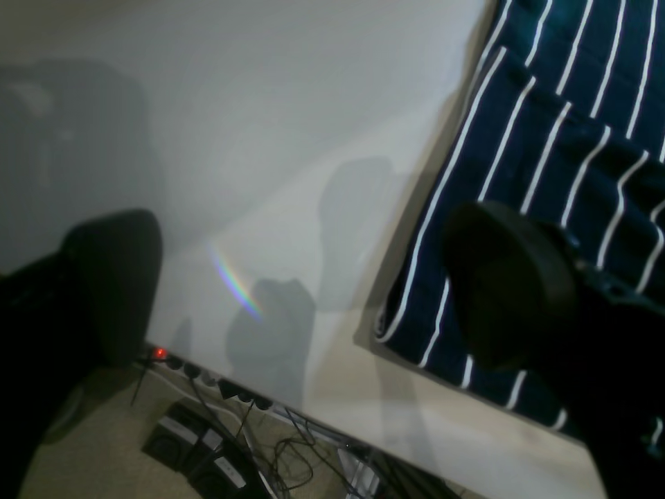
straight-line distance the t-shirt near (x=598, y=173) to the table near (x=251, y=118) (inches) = 8.0
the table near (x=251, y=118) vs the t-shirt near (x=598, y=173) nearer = table
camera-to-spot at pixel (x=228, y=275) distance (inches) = 7.0
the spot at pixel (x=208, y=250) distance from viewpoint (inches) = 7.0
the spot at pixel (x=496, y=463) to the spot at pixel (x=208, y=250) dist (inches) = 6.8
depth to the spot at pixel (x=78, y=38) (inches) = 7.1
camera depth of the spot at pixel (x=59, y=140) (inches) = 6.8
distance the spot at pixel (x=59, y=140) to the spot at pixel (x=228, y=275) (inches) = 4.1
